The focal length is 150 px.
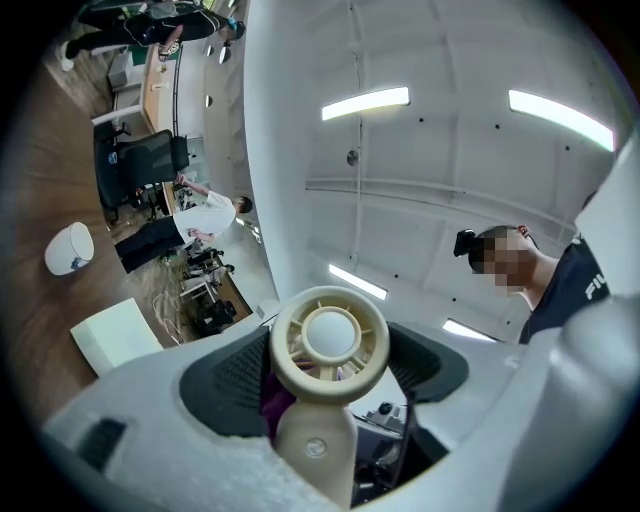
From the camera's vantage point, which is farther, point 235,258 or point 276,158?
point 235,258

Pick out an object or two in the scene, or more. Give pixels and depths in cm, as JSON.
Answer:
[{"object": "hand-held fan", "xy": [330, 345], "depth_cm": 6.8}]

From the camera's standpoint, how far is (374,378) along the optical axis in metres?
0.06

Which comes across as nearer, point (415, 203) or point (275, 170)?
point (415, 203)

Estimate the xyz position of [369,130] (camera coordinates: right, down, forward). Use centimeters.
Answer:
(77.3, -214.8, 217.4)

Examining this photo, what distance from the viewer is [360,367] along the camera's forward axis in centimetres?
6.5

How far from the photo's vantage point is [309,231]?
3955mm

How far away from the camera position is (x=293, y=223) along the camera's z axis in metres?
3.53

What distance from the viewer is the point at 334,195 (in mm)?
3021

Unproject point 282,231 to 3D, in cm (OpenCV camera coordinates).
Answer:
(-98.7, -48.3, 338.0)

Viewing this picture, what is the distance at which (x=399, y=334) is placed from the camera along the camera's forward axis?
0.07m

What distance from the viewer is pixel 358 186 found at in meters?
2.09

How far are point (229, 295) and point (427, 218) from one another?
199.32 inches

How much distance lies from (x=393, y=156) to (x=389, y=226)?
3.931 feet

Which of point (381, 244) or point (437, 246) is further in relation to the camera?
point (381, 244)

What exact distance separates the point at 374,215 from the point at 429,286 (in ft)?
5.37

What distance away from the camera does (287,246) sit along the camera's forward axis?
3.60 metres

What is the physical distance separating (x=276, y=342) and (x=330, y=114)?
257.5 centimetres
